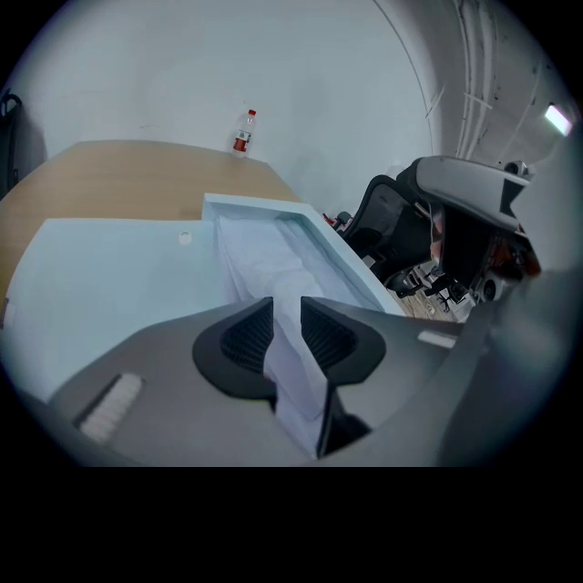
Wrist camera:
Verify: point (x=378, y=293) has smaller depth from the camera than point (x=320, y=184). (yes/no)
Yes.

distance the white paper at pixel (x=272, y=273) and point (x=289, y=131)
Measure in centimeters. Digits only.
75.0

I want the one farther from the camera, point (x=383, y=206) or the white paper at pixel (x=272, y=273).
point (x=383, y=206)

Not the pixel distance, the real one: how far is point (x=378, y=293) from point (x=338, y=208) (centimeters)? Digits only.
130.4

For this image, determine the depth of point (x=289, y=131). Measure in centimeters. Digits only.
65.1

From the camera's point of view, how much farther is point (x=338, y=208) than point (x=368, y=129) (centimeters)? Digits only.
56.6

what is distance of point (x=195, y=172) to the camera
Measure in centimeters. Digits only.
33.6

